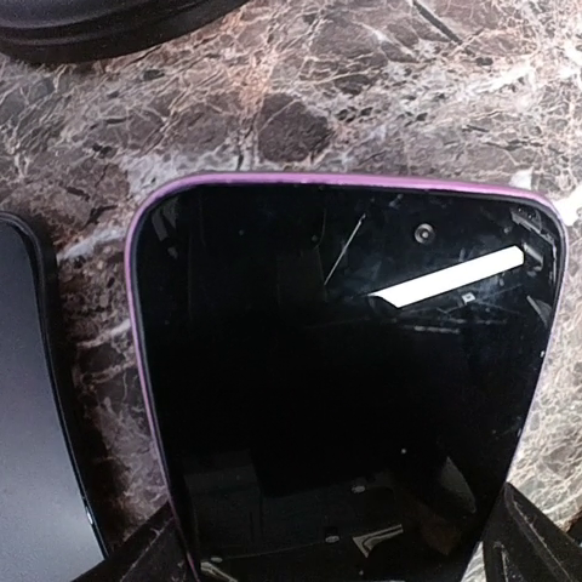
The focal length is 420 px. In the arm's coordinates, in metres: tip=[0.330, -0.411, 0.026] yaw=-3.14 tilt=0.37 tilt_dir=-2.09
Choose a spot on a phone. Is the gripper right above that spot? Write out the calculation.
Phone: at (24, 518)
Spot straight below the gripper: (344, 512)
Gap right in the image ~ -0.089 m
Gap up in the image ~ -0.006 m
Image right, in the arm's axes = (cos(yaw), sin(yaw)) = (cos(-3.14), sin(-3.14)) = (-1.000, -0.002)
Image up, in the arm's axes = (-sin(yaw), cos(yaw)) = (0.002, -1.000)
Move = gap right * image right + gap up * image up = -0.089 * (-1.000, -0.002) + (-0.006) * (0.002, -1.000) = (0.089, 0.006) m
New position = tip + move = (0.330, -0.411) + (0.089, 0.006) = (0.419, -0.405) m
Distance to move = sqrt(0.089**2 + 0.006**2) = 0.089 m
Lined up (within 0.02 m)? 0.089 >= 0.02, so no
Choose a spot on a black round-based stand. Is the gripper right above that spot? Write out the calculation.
Black round-based stand: at (35, 30)
Spot straight below the gripper: (344, 512)
Gap right in the image ~ -0.069 m
Gap up in the image ~ 0.116 m
Image right, in the arm's axes = (cos(yaw), sin(yaw)) = (cos(-3.14), sin(-3.14)) = (-1.000, -0.002)
Image up, in the arm's axes = (-sin(yaw), cos(yaw)) = (0.002, -1.000)
Move = gap right * image right + gap up * image up = -0.069 * (-1.000, -0.002) + 0.116 * (0.002, -1.000) = (0.069, -0.116) m
New position = tip + move = (0.330, -0.411) + (0.069, -0.116) = (0.399, -0.527) m
Distance to move = sqrt(0.069**2 + (-0.116)**2) = 0.135 m
Lined up (within 0.02 m)? 0.135 >= 0.02, so no
